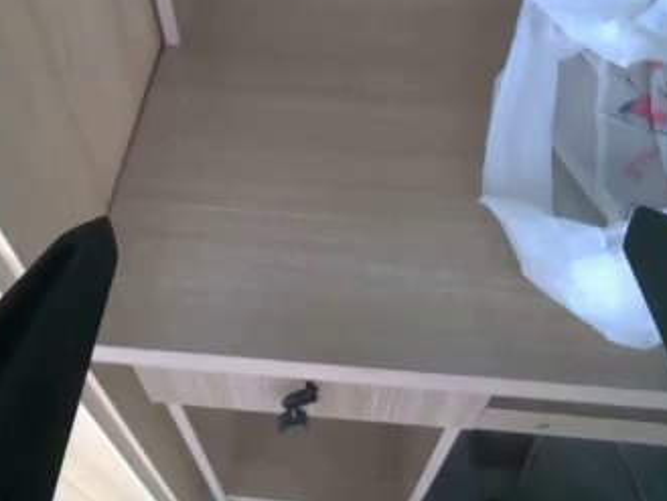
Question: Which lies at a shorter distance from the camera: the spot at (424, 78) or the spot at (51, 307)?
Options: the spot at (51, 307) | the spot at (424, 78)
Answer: the spot at (51, 307)

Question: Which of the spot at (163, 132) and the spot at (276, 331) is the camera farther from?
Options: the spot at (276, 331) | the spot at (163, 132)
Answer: the spot at (163, 132)

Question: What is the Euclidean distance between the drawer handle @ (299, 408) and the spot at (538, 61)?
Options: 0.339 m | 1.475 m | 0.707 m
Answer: 0.339 m

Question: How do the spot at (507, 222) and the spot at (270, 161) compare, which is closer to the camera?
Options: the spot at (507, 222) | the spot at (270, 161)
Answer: the spot at (507, 222)

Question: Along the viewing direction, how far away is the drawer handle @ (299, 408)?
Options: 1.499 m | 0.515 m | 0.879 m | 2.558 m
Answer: 0.515 m

